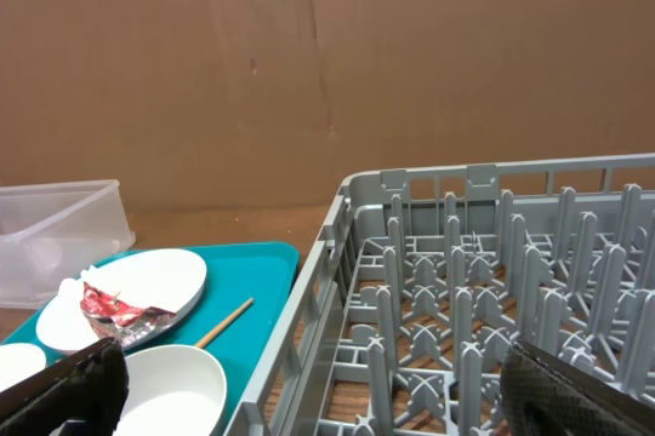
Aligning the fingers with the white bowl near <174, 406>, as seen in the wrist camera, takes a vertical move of 197 millimetres down.
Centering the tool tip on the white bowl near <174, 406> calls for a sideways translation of 111 millimetres left.
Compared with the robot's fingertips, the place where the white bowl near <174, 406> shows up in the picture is lower.
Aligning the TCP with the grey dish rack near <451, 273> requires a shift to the right.
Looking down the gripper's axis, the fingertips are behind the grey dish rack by 192 millimetres.
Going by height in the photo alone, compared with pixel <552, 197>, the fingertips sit lower.
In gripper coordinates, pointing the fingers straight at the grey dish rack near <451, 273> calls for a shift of 109 millimetres right and 98 millimetres down.
